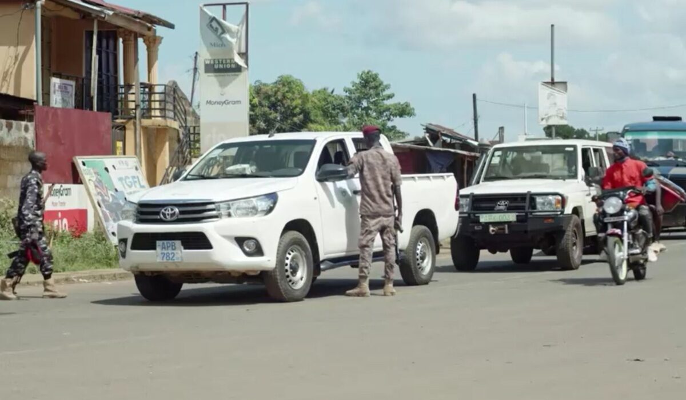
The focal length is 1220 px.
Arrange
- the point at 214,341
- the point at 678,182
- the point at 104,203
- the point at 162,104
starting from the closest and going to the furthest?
the point at 214,341, the point at 104,203, the point at 678,182, the point at 162,104

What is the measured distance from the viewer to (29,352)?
9.22m

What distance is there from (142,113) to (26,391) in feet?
99.7

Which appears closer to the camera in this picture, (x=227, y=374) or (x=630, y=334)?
(x=227, y=374)

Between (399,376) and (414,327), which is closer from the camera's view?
(399,376)

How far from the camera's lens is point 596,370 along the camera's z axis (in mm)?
8117

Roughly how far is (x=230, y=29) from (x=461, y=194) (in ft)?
33.1

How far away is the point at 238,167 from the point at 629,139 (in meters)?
20.7

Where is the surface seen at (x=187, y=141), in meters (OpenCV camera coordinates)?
(-5.08, -1.91, 39.66)

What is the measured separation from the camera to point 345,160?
47.4ft

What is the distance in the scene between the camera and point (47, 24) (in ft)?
112

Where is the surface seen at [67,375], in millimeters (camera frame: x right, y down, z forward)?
(-1824, 1163, 8047)

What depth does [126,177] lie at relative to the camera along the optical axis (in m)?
22.5

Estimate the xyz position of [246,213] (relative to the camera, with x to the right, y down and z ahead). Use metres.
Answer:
(-0.99, 0.14, 12.47)

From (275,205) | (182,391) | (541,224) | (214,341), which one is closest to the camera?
(182,391)

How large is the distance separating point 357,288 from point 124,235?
107 inches

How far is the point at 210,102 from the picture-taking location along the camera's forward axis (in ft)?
87.7

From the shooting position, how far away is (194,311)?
12.4 m

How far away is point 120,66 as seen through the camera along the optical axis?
121 feet

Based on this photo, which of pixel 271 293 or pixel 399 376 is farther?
pixel 271 293

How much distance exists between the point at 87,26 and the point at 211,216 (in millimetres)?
23645

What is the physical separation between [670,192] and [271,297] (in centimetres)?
765

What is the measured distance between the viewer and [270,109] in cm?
6931
